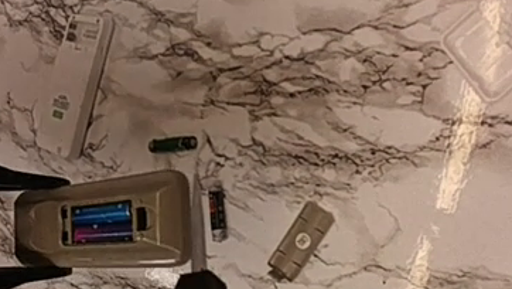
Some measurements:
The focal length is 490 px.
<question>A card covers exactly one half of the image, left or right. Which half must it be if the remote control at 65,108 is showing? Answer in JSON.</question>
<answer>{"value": "right"}</answer>
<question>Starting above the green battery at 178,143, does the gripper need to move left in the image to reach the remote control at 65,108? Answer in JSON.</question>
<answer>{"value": "yes"}</answer>
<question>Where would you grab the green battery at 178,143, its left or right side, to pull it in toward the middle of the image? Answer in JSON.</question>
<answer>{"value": "right"}</answer>
